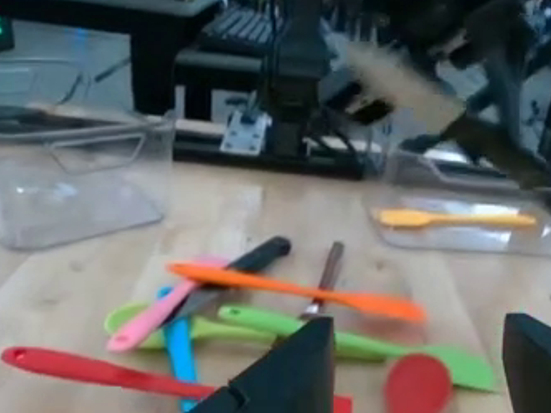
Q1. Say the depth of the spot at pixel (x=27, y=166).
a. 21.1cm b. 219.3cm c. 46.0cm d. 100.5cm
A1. c

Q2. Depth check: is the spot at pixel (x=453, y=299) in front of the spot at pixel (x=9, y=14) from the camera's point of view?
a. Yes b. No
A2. a

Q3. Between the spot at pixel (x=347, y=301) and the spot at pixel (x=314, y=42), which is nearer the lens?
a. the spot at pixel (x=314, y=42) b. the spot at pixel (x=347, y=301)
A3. b

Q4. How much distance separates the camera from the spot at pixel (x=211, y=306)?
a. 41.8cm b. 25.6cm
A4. a

